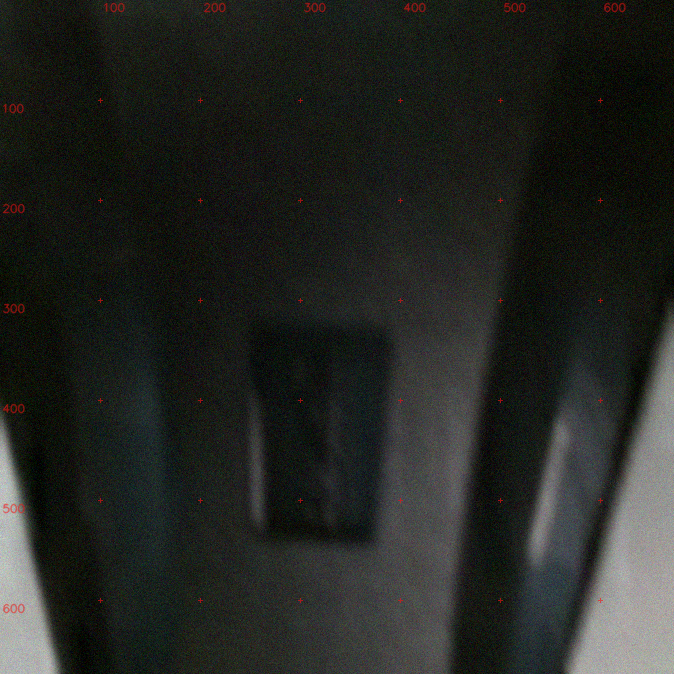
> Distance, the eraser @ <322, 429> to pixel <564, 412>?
~1.8 centimeters
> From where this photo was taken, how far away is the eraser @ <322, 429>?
~6.5 centimeters
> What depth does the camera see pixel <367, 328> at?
~6.0 centimeters
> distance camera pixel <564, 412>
~6.4 centimeters
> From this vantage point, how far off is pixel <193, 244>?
~5.7 centimeters
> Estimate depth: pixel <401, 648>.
~7.8 centimeters
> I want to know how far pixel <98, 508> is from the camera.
~7.1 centimeters
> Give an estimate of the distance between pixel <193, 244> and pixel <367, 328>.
~1.3 centimeters
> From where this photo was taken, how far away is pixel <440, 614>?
~7.6 centimeters
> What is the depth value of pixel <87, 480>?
~6.9 centimeters
